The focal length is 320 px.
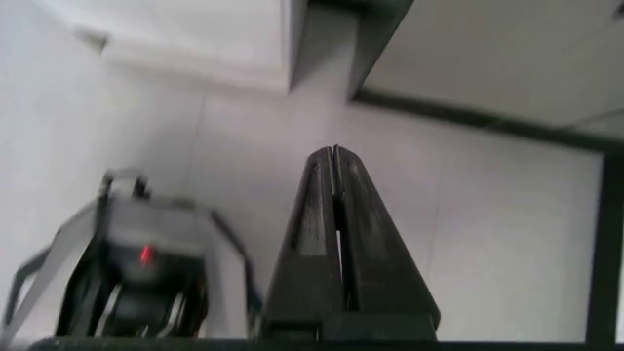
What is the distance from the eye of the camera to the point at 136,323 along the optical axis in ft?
2.937

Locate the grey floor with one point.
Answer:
[488, 215]
